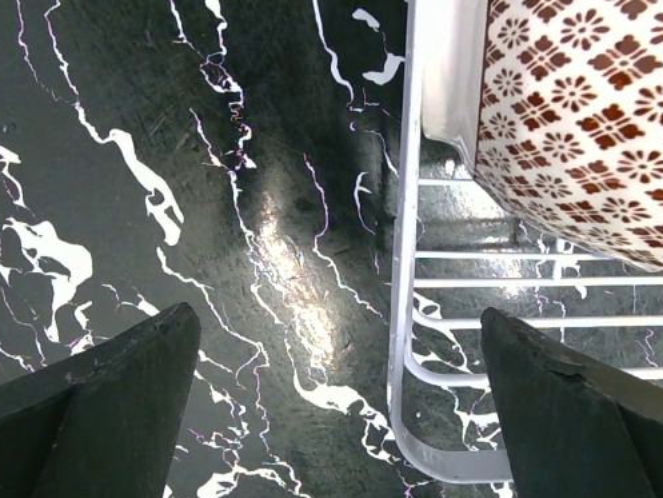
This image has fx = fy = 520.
In this picture, how far from the camera is the point at (x=239, y=246)? Measure in centimeters. Digits only. Answer: 22.9
In this picture, how far from the camera is the point at (x=642, y=285)? Measure in centimeters. Digits only. Answer: 23.8
In this picture, how far from the camera is the point at (x=390, y=131)? Measure in centimeters. Digits only. Answer: 21.5
In this picture, how far from the camera is the point at (x=308, y=172)? Measure in centimeters. Digits only. Answer: 21.9
In this picture, how far from the camera is the point at (x=32, y=18)? Measure in centimeters. Digits only. Answer: 19.9
In this picture, how far from the camera is the point at (x=643, y=243)? Measure in centimeters. Digits only. Answer: 11.5
